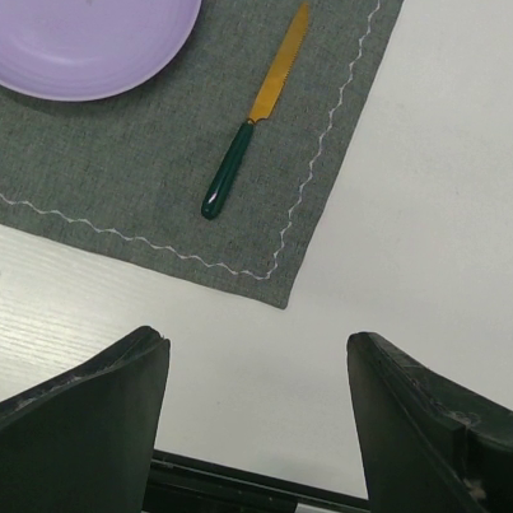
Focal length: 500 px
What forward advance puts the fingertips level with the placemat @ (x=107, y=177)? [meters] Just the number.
0.223
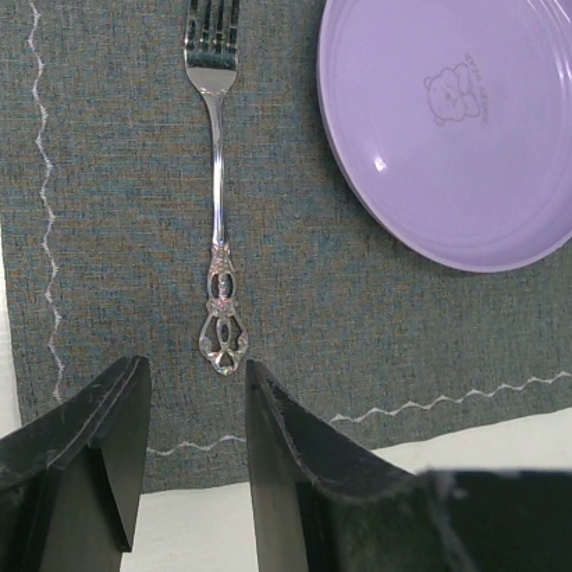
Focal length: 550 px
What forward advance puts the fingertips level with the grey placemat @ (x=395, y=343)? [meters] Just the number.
0.095
